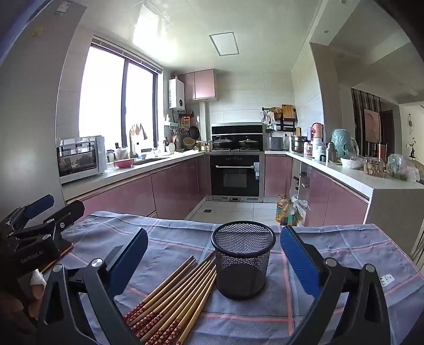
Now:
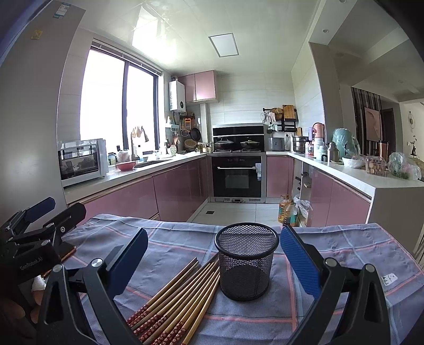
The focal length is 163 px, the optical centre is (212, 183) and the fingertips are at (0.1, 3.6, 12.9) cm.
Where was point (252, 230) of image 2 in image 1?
[249, 228]
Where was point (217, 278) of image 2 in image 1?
[213, 276]
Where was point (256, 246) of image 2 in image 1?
[253, 244]
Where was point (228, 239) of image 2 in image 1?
[225, 237]
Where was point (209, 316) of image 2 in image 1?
[205, 314]
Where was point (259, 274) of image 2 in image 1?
[255, 273]
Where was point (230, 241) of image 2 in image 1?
[227, 239]
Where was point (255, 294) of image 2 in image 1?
[251, 293]
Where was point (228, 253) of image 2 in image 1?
[224, 251]
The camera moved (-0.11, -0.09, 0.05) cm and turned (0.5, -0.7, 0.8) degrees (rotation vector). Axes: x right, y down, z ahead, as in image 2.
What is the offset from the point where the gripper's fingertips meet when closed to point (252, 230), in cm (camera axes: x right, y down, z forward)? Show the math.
Same point in image 1: (249, 228)
Lens distortion: small
With the camera's turn undone = (249, 228) rotated by (-0.5, 0.7, -0.8) degrees = (252, 229)
Parallax in y = 229 - 230 = -1 px, too small to triangulate
Estimated depth ≈ 24.2 cm
Right of the camera ≈ 6.3 cm
Down from the camera ≈ 7.3 cm
From the fingertips = (right, down, depth) - fingertips = (6.3, 7.3, 24.2) - (0.1, 3.6, 12.9) = (6.2, 3.7, 11.3) cm
Between the fingers? no
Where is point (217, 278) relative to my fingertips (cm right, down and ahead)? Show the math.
Same point in image 1: (213, 276)
Lens distortion: too large to triangulate
Estimated depth ≈ 25.0 cm
Right of the camera ≈ 0.8 cm
Down from the camera ≈ 16.5 cm
From the fingertips = (right, down, depth) - fingertips = (0.8, 16.5, 25.0) - (0.1, 3.6, 12.9) = (0.7, 12.9, 12.1) cm
Between the fingers? no
